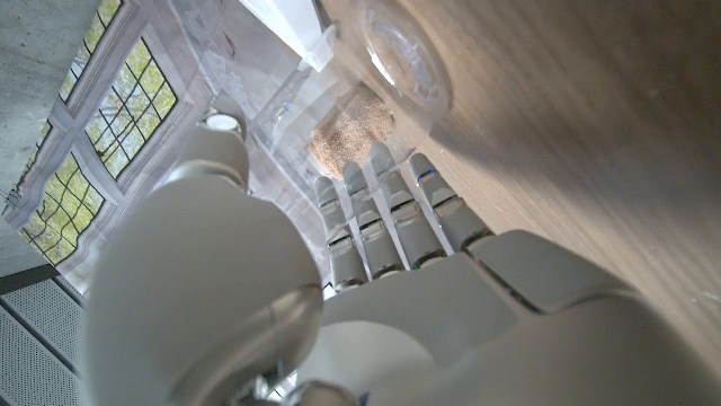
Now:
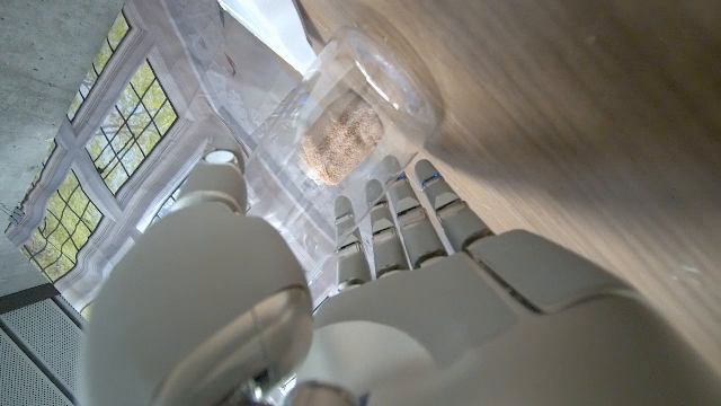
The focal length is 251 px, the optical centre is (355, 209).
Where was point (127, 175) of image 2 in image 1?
[128, 159]
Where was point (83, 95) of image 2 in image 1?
[77, 74]
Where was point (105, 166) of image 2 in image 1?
[105, 149]
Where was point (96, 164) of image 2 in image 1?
[96, 147]
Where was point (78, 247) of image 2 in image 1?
[79, 230]
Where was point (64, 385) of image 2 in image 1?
[69, 361]
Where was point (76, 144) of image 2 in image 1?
[74, 127]
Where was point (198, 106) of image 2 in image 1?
[198, 89]
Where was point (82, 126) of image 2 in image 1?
[79, 108]
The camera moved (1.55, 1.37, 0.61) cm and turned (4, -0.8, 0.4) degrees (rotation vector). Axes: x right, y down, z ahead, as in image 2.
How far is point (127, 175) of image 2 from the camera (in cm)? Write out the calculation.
Same point in image 1: (128, 159)
Lens distortion: small
Without the rotation = (128, 159) rotated by (-4, 0.8, -0.4) degrees = (136, 179)
Shift in x = 136 - 127 = 9 px, too small to triangulate
Depth ≈ 68.1 cm
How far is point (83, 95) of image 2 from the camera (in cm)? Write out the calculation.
Same point in image 1: (77, 74)
Lens distortion: small, but non-square pixels can throw off triangulation
Depth ≈ 69.3 cm
